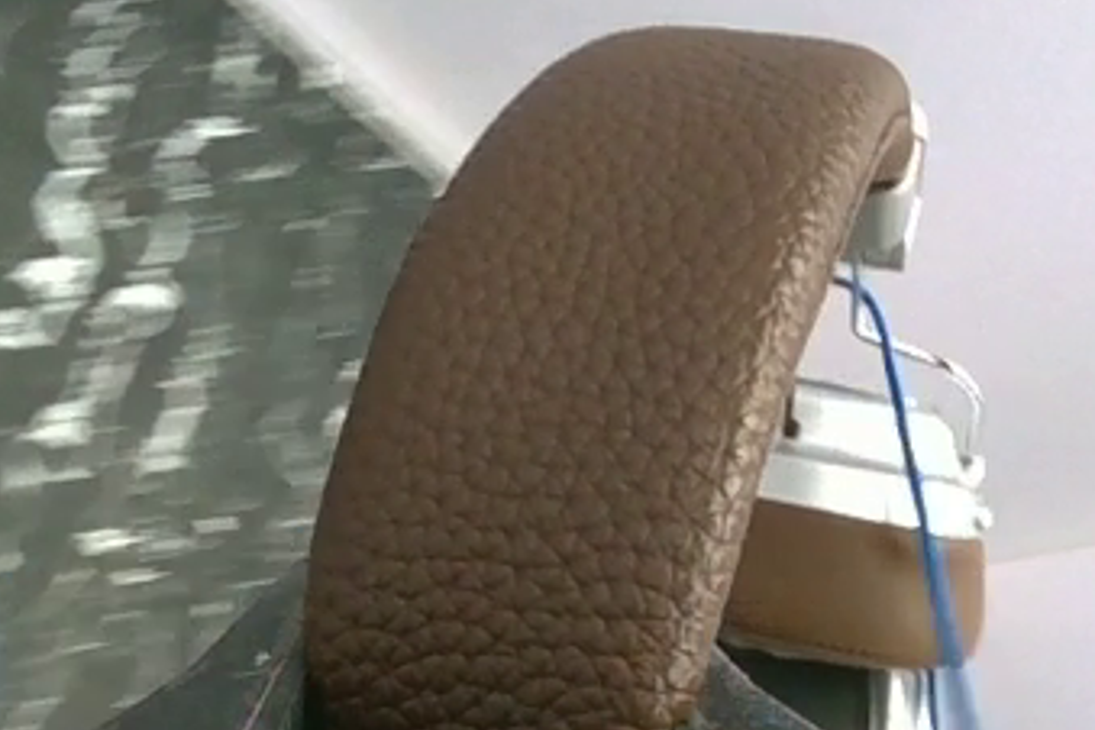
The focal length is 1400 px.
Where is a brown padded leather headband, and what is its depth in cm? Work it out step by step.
Location: (631, 237)
Edge pixels: (314, 548), (708, 650)
Size in the image = √((708 − 314)² + (650 − 548)²) = 407 px
Actual size ≈ 3.1 cm
Distance = focal length × actual size / size in the image = 1400 × 3.1 / 407 = 10.7 cm
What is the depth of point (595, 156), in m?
0.115
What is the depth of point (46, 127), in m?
0.580
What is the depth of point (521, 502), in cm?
10.3
